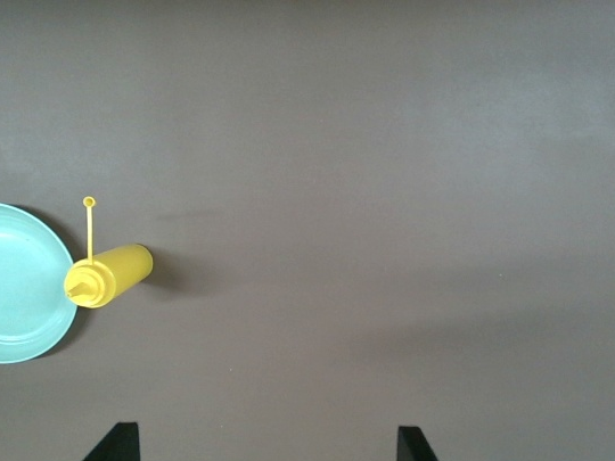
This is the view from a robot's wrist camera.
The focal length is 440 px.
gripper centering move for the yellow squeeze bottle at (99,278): Left: 17 cm, up: 3 cm.
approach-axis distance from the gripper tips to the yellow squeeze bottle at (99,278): 25 cm.
